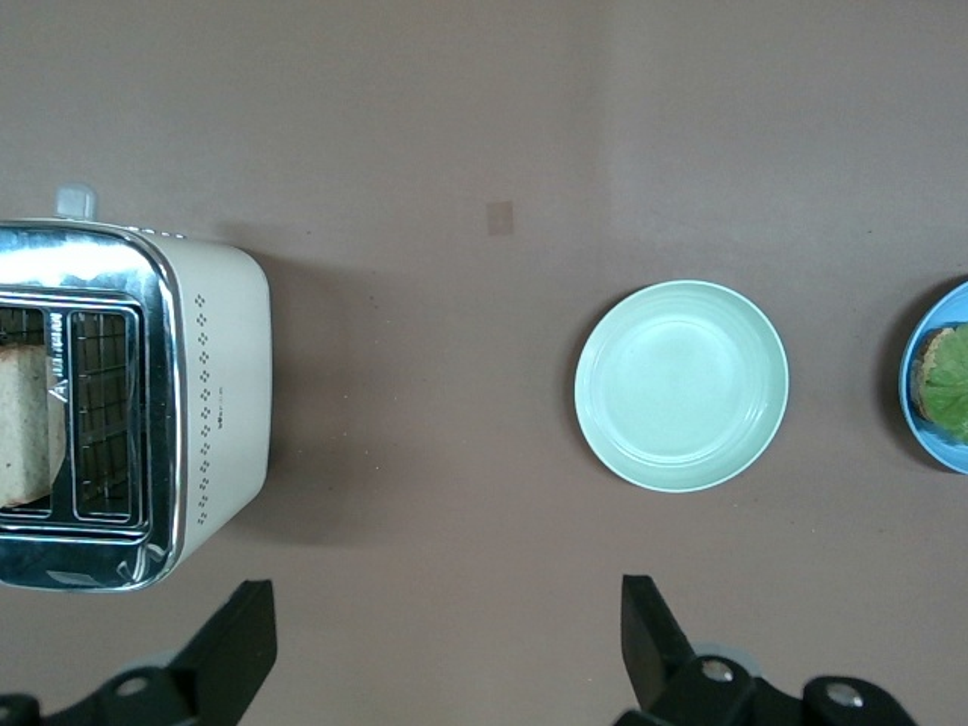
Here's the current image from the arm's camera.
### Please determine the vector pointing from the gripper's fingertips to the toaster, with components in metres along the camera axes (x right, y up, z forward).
(-0.213, 0.085, 0.204)

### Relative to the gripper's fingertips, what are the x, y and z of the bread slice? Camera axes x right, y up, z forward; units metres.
(-0.287, 0.032, 0.214)

